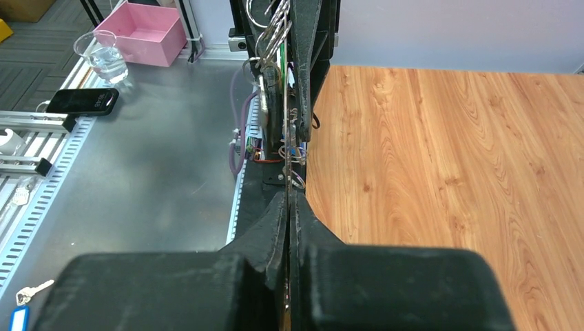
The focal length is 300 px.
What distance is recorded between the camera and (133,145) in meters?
0.613

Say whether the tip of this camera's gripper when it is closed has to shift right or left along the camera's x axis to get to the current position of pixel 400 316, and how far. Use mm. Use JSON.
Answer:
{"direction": "right", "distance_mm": 17}

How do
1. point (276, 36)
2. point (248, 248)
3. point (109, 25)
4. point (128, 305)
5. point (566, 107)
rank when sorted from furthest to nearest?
point (109, 25) → point (566, 107) → point (276, 36) → point (248, 248) → point (128, 305)

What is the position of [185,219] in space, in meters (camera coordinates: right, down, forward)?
(-0.184, 0.099, 0.525)

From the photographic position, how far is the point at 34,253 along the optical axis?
19.45 inches

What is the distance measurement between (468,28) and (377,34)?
0.208m

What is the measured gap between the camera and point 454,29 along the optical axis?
69.4 cm

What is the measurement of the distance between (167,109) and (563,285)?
80.1 cm

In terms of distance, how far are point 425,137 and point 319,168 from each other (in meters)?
0.239

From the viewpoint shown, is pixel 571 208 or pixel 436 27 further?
pixel 436 27

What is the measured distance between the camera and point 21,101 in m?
1.854

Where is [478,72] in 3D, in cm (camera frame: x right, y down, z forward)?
(47.1, -22.8, 72.9)

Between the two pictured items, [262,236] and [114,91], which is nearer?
[262,236]

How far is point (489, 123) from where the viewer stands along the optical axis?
641 millimetres

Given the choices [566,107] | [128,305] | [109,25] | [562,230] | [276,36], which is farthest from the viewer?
[109,25]

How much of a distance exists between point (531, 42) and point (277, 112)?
0.847 metres

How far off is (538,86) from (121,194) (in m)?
0.955

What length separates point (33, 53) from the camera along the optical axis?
6.911ft

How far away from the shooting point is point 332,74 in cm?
72.4

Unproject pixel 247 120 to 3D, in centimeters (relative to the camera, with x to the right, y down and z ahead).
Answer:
(-9.0, -9.5, 64.5)

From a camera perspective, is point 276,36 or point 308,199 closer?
point 276,36

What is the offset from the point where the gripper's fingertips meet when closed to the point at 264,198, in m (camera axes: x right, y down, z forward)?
(-0.040, 0.046, 0.395)

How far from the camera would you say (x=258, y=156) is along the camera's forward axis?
0.594 metres

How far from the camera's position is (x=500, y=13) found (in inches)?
25.85

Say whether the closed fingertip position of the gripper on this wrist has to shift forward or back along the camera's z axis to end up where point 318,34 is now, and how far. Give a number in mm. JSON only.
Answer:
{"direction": "forward", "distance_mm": 41}

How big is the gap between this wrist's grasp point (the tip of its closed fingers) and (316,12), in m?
0.101
